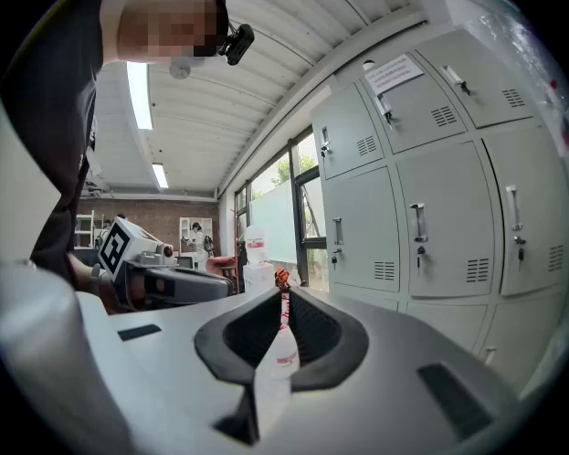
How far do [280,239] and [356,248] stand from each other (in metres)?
1.78

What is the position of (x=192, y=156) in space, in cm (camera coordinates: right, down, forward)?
(-190.7, -144.5, 233.1)

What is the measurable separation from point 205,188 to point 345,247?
178.71 inches

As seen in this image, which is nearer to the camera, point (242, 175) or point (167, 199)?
point (242, 175)

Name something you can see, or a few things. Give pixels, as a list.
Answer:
- lockers (427, 220)

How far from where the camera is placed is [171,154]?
208.6cm

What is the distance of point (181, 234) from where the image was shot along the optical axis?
11.698 ft

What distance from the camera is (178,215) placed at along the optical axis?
3.59m

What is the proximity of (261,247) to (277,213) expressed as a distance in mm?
880

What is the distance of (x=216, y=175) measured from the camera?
335.5 cm

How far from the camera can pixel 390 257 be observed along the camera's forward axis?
37.9cm

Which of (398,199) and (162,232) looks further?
(162,232)

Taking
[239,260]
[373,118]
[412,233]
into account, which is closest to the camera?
[412,233]

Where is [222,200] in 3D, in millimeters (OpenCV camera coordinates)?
(-1919, -824, 4000)

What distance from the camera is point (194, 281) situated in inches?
4.90

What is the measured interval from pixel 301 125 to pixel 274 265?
2228 mm

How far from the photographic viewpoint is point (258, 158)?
2.38 metres

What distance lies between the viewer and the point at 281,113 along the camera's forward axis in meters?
1.49
